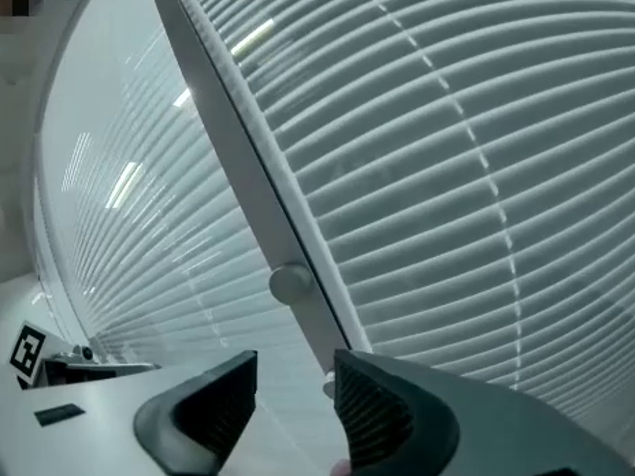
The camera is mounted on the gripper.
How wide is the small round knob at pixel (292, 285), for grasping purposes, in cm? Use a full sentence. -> A grasp on the small round knob at pixel (292, 285) requires a jaw opening of about 3.5 centimetres.
